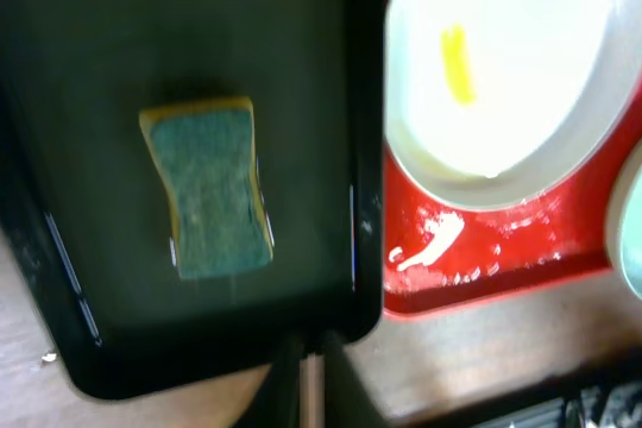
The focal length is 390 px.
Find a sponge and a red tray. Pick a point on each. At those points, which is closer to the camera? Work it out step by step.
Sponge: at (199, 132), depth ≈ 19.0 cm
Red tray: at (526, 247), depth ≈ 31.6 cm
Compare the depths: 19.0 < 31.6
Closer to the camera: sponge
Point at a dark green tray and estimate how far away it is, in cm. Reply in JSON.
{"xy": [54, 67], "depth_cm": 18.4}
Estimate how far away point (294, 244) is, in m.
0.257
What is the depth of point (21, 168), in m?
0.191
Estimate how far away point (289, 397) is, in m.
0.063
